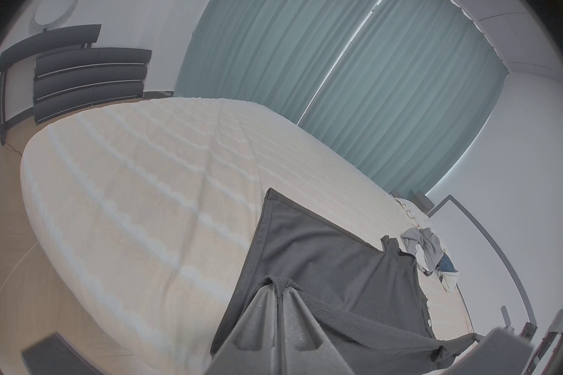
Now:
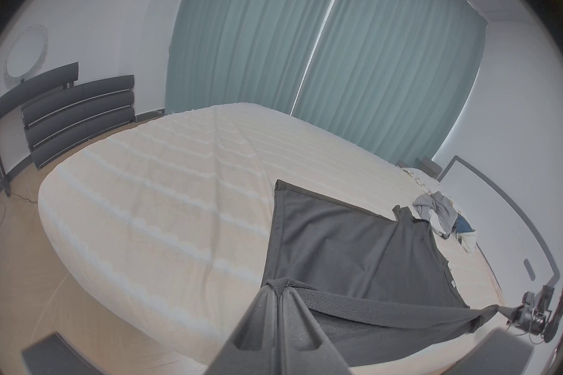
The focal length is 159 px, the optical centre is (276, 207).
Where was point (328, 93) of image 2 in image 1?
[338, 111]
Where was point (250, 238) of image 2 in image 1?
[226, 248]
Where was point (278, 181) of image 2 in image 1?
[270, 189]
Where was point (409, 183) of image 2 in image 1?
[400, 215]
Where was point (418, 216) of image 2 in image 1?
[404, 249]
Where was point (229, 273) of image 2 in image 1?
[196, 284]
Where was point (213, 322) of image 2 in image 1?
[169, 336]
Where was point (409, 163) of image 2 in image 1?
[403, 194]
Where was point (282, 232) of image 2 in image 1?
[263, 247]
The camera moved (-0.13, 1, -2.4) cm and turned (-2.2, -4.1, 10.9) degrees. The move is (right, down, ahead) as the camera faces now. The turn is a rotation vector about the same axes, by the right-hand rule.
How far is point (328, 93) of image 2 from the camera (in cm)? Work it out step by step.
Same point in image 1: (338, 111)
Lens distortion: too large to triangulate
Estimated depth ≈ 127.3 cm
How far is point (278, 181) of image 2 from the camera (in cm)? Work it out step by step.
Same point in image 1: (270, 189)
Lens distortion: small
With the camera's turn undone = (270, 189) rotated by (2.2, 4.1, -10.9) degrees = (277, 183)
Parallax in y = 183 - 181 = 2 px, too small to triangulate
Estimated depth ≈ 33.8 cm
